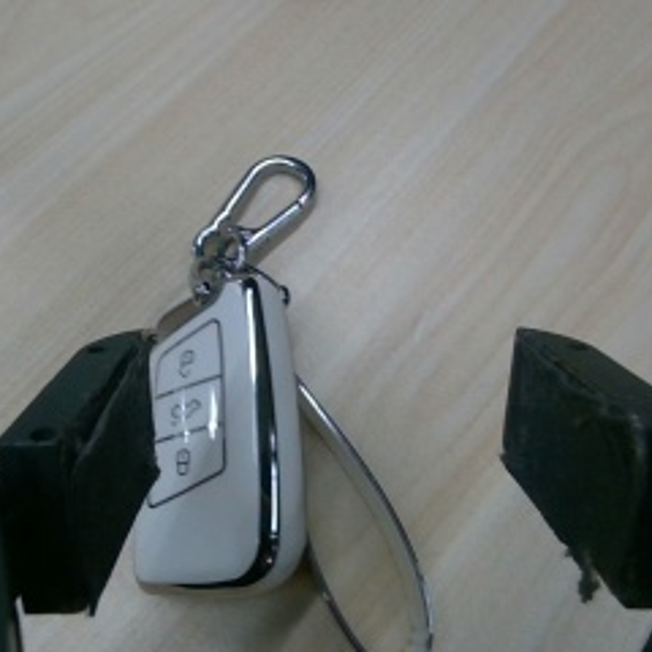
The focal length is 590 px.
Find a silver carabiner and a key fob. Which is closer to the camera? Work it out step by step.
Silver carabiner: at (232, 245), depth ≈ 16.7 cm
Key fob: at (218, 539), depth ≈ 11.7 cm
Depths: 11.7 < 16.7
Closer to the camera: key fob
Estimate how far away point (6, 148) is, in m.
0.192
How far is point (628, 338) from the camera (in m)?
0.154
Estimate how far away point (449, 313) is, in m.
0.159
